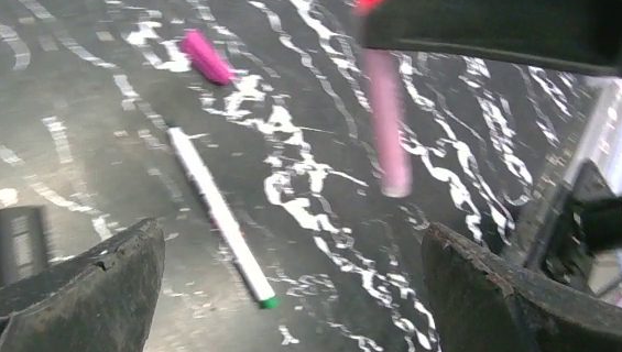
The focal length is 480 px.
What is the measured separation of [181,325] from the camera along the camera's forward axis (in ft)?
0.90

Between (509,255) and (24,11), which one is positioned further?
(509,255)

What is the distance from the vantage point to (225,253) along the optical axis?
0.984ft

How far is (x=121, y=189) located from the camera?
0.892 feet

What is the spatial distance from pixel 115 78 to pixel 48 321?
23.5cm

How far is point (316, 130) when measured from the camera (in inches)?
14.51

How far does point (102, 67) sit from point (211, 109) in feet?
0.24

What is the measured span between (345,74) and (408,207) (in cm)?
12.5

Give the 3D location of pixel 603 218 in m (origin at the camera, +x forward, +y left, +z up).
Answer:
(0.522, -0.318, -0.046)

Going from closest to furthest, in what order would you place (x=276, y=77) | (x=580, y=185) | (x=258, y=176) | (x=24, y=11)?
(x=24, y=11) → (x=258, y=176) → (x=276, y=77) → (x=580, y=185)

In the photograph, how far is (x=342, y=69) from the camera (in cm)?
40.2

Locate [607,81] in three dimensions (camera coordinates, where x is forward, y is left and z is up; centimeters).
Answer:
(72.1, -44.6, 14.2)

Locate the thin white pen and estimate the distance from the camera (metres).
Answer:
(220, 211), 0.296 metres

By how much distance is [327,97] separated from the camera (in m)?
0.38

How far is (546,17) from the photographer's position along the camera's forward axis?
0.482 ft

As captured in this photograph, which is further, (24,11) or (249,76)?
(249,76)

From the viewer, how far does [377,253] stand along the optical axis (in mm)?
373

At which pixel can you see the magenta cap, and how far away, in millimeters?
[207,56], 316 millimeters

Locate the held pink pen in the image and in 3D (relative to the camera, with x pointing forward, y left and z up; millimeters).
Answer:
(385, 112), at (182, -28, 24)

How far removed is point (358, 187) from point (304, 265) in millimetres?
82
